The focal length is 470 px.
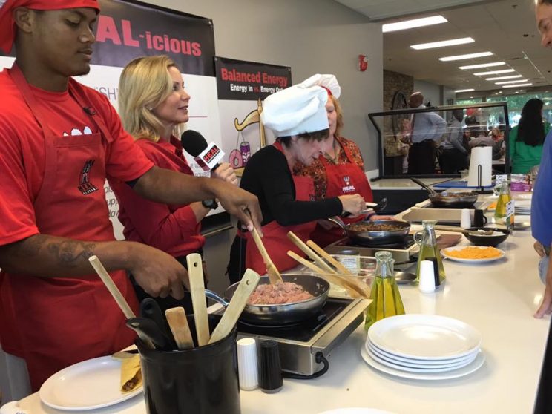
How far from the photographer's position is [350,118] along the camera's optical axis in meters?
5.30

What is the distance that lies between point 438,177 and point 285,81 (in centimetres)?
205

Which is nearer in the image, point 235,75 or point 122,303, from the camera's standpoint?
point 122,303

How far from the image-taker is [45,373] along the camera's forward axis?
4.36 feet

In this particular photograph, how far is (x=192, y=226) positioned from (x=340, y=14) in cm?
396

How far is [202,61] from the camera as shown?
319cm

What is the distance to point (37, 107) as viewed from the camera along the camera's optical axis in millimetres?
1278

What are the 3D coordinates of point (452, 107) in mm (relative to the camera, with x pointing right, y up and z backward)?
(1782, 1005, -4719)

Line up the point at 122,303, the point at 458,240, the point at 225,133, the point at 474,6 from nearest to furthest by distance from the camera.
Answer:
the point at 122,303 < the point at 458,240 < the point at 225,133 < the point at 474,6

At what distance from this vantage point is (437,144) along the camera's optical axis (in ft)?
16.5

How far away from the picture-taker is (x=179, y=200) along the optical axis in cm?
164

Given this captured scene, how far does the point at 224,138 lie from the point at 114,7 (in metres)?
1.18

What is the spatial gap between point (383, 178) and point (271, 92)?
7.08ft

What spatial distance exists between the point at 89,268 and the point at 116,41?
1825mm

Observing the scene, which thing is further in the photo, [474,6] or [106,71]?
[474,6]

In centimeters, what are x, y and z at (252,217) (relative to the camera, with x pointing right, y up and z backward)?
(-7, -3, -141)

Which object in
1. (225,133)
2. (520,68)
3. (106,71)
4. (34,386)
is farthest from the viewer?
(520,68)

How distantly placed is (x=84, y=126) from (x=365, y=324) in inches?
39.2

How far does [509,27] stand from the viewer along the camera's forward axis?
7324mm

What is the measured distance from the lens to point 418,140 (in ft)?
16.7

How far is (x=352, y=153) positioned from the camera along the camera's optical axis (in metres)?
2.75

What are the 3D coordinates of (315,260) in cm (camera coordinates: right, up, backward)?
(12, -17, -147)

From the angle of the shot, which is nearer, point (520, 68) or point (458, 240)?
point (458, 240)
